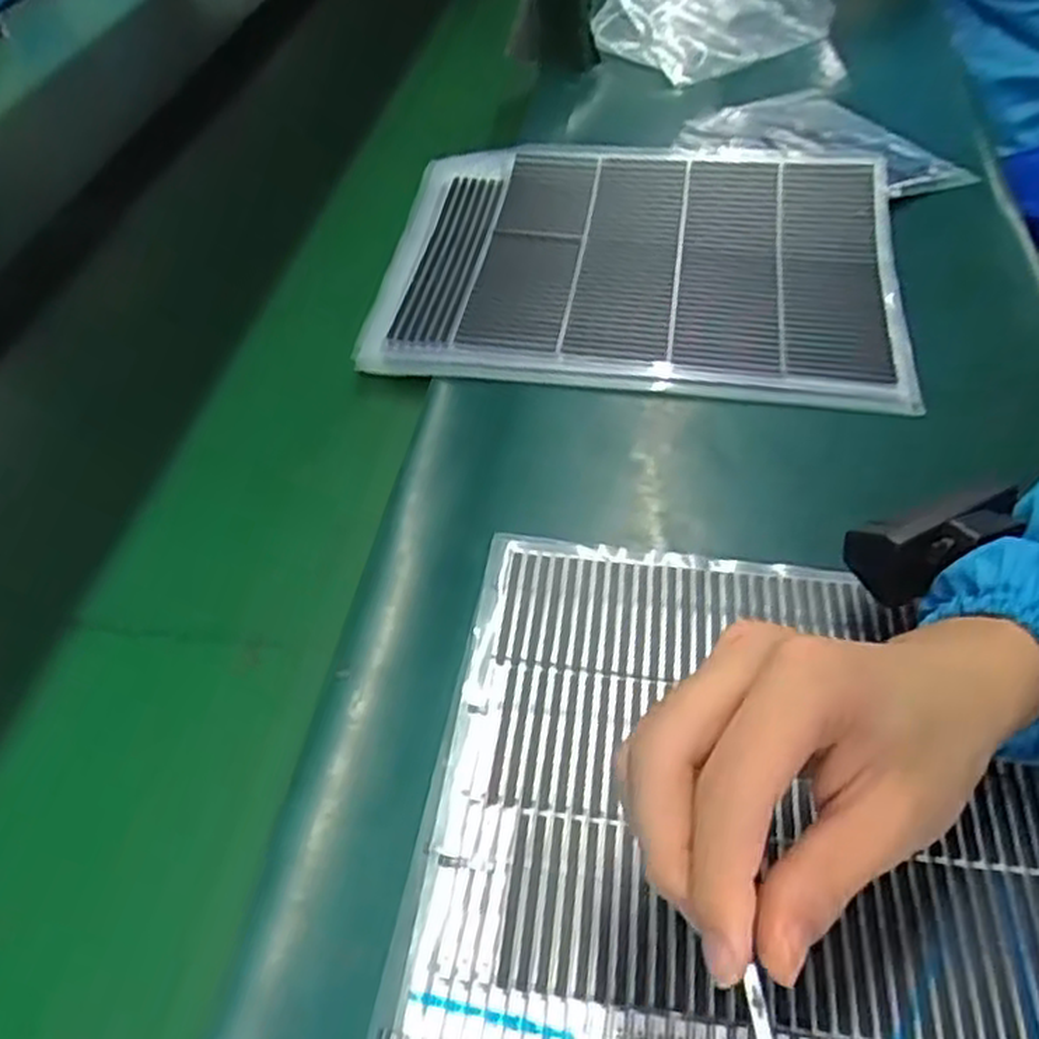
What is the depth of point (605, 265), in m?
0.557
